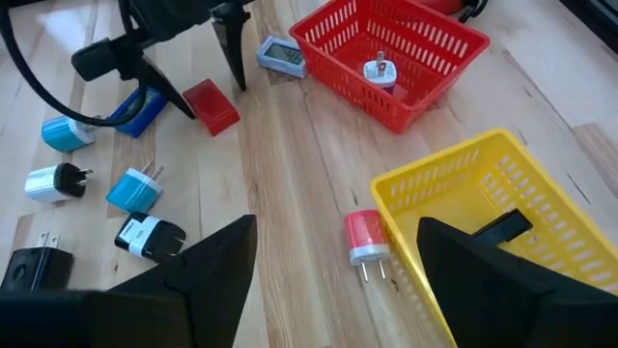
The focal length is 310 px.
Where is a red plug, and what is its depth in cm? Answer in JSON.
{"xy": [364, 237], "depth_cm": 23.1}
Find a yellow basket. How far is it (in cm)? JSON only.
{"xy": [483, 207], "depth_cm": 26.1}
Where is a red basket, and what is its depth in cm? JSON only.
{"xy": [391, 50], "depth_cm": 35.9}
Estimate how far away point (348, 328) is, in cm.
23.0
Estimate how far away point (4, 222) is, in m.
0.299
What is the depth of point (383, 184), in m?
0.223
